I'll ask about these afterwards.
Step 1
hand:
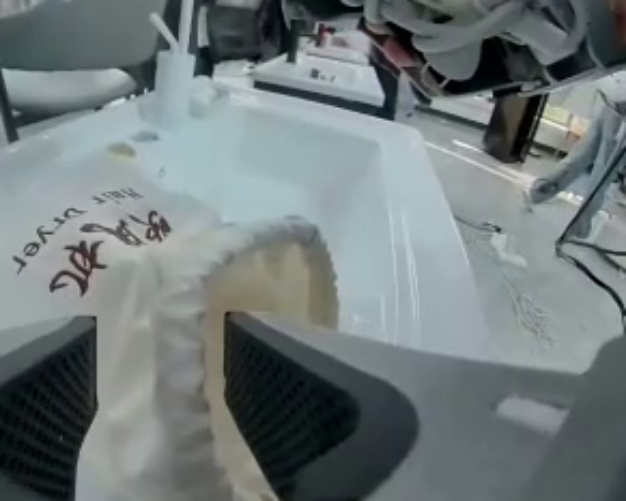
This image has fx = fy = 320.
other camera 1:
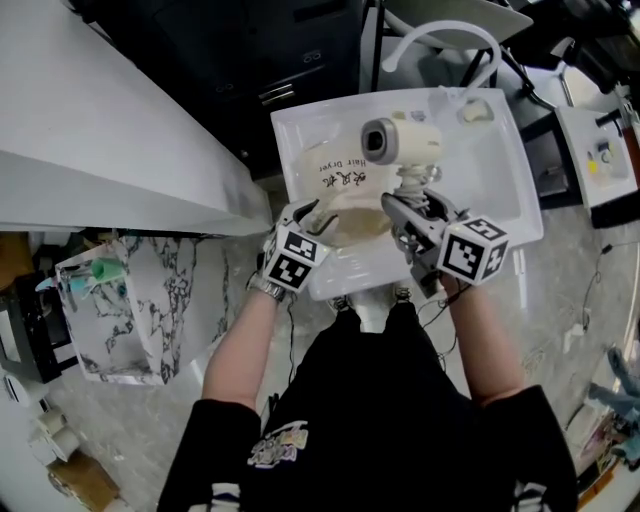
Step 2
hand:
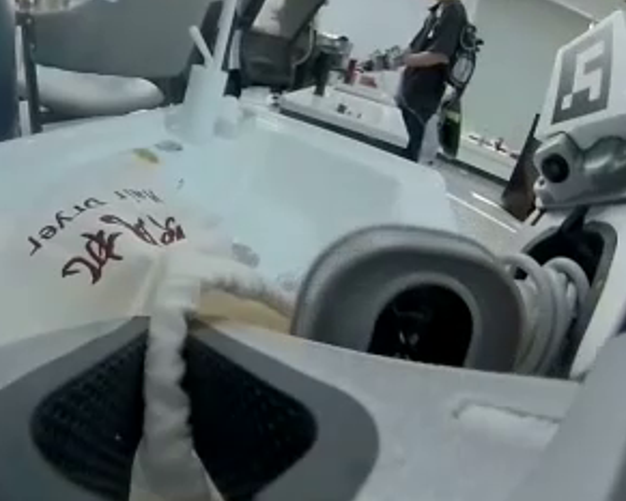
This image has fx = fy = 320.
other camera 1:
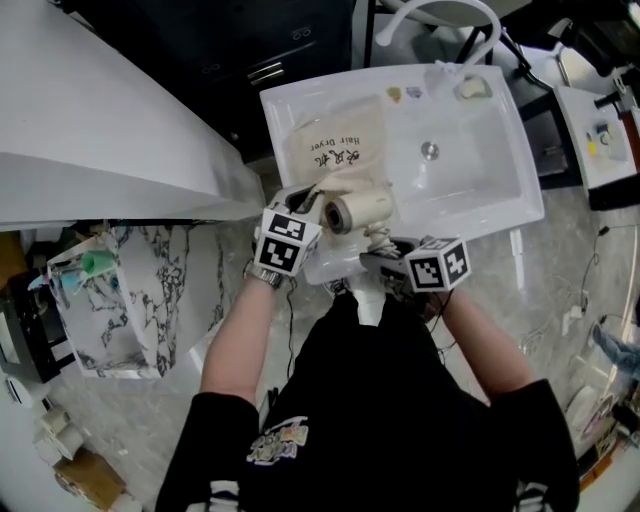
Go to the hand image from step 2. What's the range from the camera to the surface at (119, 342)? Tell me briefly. 85 mm, roughly.
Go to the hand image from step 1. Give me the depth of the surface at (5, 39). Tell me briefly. 329 mm from the camera.
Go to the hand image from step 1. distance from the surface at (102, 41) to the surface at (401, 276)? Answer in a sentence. It comes to 661 mm.
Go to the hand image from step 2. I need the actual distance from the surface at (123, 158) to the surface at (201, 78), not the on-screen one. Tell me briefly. roughly 174 mm
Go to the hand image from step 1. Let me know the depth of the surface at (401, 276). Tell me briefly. Looks like 345 mm.
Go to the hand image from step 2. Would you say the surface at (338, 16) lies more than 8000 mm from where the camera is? no
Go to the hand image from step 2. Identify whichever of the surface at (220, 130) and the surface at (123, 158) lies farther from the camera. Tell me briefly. The surface at (220, 130), by depth.
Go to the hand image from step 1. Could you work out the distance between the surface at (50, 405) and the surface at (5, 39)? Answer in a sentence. It comes to 695 mm.
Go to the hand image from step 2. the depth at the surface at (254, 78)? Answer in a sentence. It's about 1523 mm away.
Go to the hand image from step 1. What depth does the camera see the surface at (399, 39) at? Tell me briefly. Roughly 161 mm.
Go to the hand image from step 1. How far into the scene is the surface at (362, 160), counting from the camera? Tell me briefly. Looks like 538 mm.
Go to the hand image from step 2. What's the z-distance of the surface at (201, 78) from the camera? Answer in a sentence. I'd estimate 400 mm.
